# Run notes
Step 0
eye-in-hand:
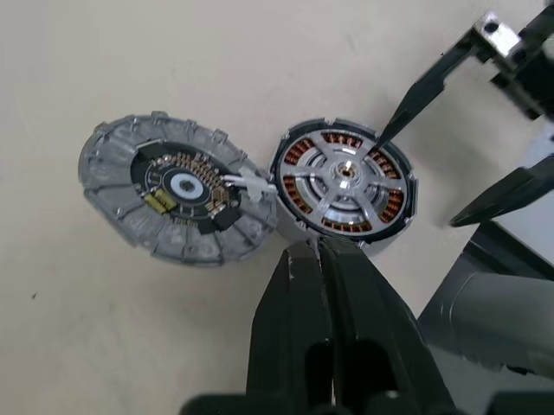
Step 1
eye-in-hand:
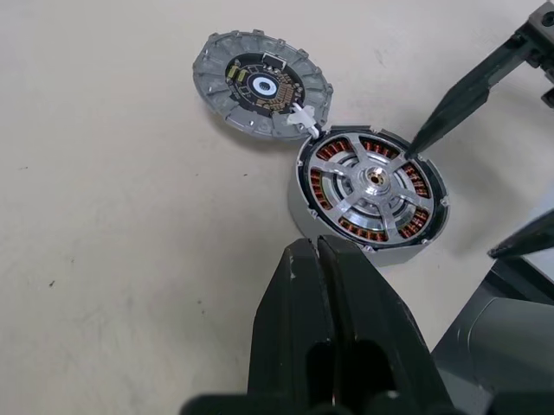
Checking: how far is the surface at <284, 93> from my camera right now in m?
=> about 0.225 m
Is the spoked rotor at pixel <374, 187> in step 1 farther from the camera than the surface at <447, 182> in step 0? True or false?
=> false
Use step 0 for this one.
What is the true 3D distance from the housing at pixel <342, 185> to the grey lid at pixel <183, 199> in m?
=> about 0.103 m
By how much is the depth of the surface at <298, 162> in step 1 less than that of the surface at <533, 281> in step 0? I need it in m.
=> 0.151 m
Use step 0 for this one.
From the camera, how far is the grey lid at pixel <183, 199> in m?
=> about 0.127 m
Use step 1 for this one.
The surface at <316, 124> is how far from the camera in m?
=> about 0.214 m
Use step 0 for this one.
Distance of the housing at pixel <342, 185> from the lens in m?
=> about 0.200 m
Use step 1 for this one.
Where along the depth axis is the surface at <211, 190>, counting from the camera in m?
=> about 0.204 m
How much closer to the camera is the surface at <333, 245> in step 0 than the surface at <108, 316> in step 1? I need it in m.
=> 0.076 m
